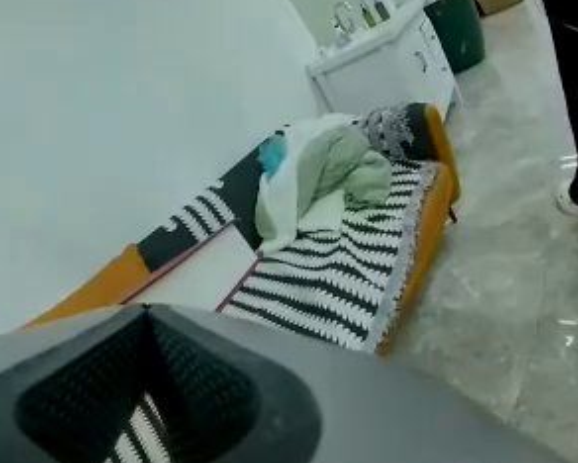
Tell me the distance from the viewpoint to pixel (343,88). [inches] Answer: Its depth is about 59.2in.
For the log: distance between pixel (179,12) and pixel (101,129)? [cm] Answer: Somewhere around 62.9cm.
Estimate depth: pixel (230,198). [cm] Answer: Around 111.4cm.
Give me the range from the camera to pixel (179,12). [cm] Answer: Pixel (179,12) sits about 96.7cm away.
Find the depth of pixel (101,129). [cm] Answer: 81.6cm, roughly.
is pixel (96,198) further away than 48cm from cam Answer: yes
